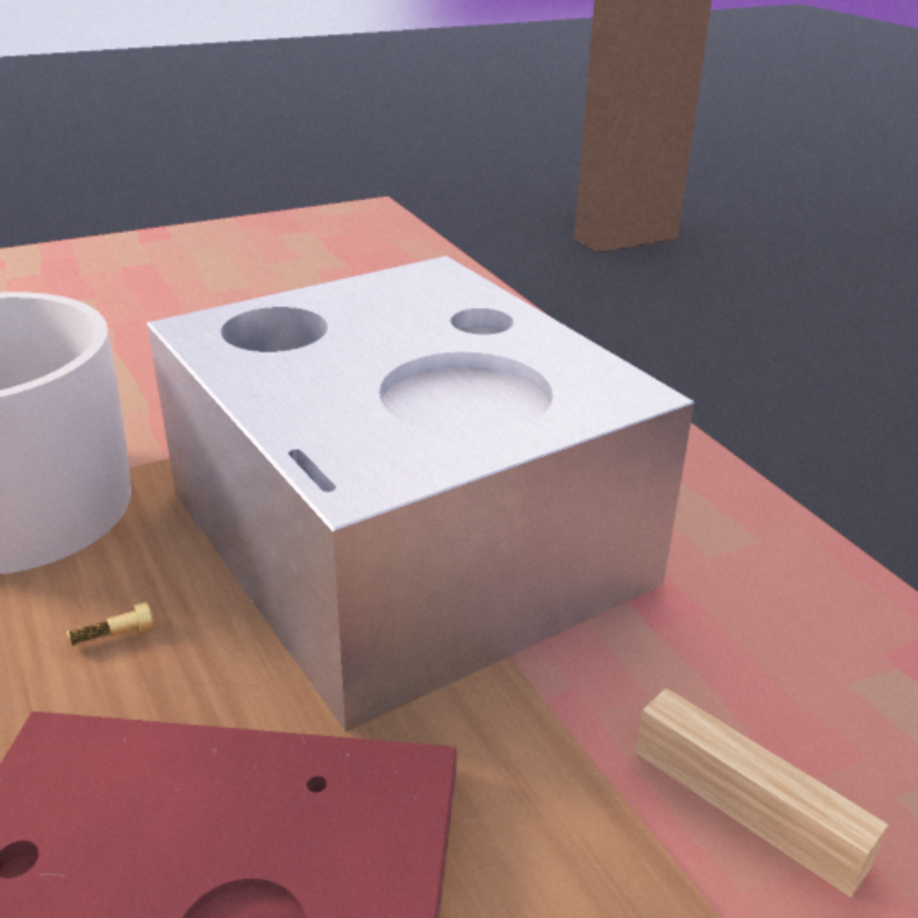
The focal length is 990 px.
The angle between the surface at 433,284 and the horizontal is 0 deg.
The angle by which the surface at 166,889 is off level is 0 deg.
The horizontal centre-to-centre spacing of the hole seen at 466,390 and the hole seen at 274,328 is 79 millimetres.
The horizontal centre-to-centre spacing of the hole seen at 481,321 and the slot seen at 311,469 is 109 millimetres.
